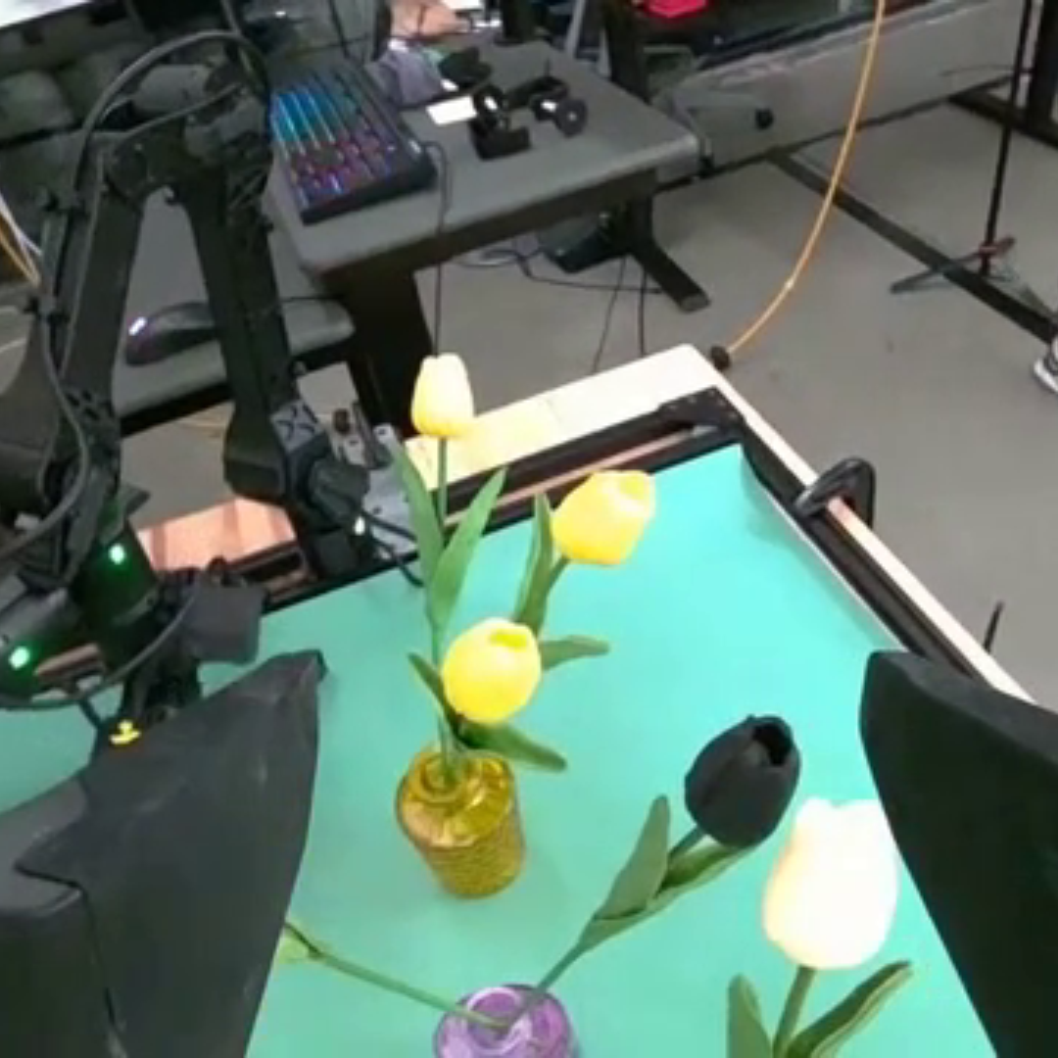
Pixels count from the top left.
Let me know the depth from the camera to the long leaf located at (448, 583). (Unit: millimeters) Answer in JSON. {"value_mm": 501}
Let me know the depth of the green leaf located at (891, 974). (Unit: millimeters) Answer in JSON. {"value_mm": 278}
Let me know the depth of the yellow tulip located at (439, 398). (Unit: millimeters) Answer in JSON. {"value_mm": 483}
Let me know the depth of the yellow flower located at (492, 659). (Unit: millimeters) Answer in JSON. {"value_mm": 350}
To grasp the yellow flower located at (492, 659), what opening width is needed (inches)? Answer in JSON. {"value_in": 1.4}
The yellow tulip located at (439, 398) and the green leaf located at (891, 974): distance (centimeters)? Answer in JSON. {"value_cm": 32.1}
